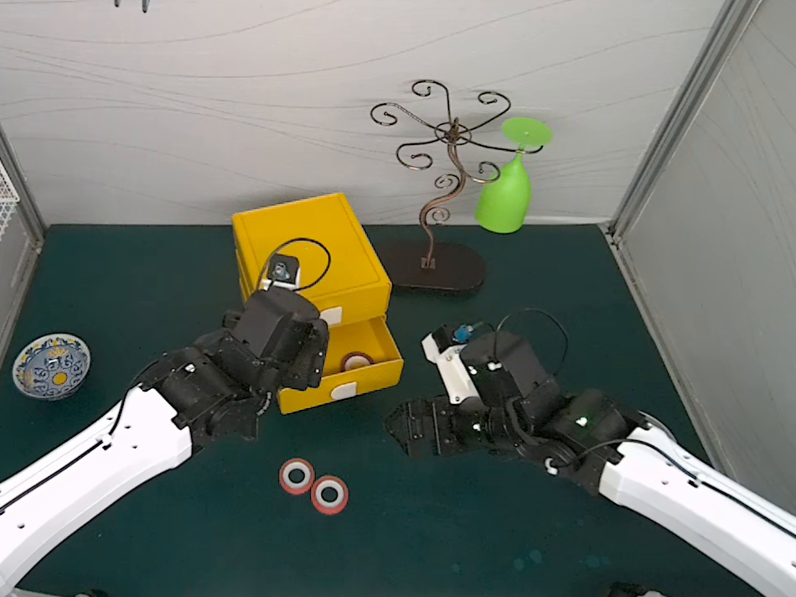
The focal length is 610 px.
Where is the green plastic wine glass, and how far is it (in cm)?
(502, 203), 97.5 cm
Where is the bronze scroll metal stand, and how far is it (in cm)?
(425, 263), 115.4 cm
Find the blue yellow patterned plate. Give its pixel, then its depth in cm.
(51, 367), 101.6 cm
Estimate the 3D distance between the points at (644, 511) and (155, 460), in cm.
41.3
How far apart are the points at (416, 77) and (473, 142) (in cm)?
17.2
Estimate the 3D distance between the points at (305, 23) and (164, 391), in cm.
66.0
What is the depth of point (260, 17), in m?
0.94
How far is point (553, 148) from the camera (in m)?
0.90
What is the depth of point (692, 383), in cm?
106.5
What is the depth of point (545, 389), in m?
0.60
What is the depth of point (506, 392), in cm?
60.2
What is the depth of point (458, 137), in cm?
92.9
